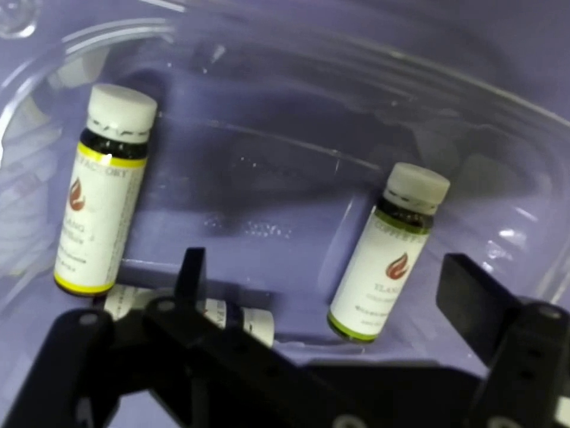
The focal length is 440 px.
Taking its longest dimension, the yellow-banded bottle seen at (102, 208) measures about 8.2 cm.
The physical width of the yellow-banded bottle seen at (102, 208) comes out to 2.4 cm.
The green-banded bottle seen at (383, 261) is approximately 2.4 cm in width.
Measured end to end, the green-banded bottle seen at (383, 261) is approximately 7.9 cm.
The yellow-banded bottle seen at (102, 208) is at a depth of 15.8 cm.
